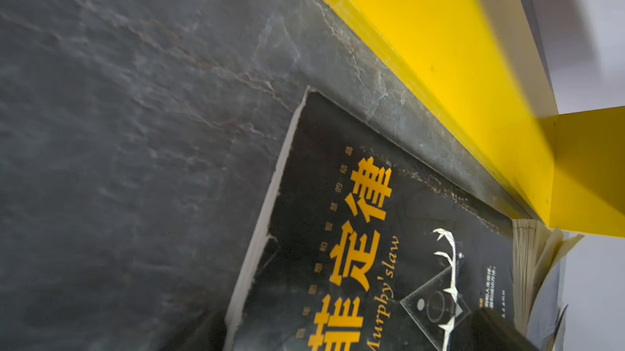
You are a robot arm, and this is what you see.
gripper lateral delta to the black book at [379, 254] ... Right by 2 cm.
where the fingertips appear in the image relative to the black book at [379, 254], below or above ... Below.
